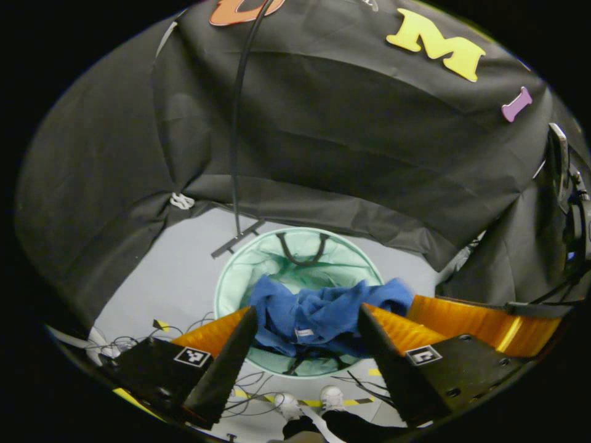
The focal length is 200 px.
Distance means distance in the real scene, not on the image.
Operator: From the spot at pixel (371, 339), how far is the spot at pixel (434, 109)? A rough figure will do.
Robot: Approx. 25 in.
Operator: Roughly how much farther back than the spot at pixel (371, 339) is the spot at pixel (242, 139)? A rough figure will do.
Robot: Approx. 19 in.
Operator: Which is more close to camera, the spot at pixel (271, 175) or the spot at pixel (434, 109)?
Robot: The spot at pixel (434, 109).
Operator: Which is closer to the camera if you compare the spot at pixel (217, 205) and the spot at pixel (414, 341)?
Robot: The spot at pixel (414, 341).
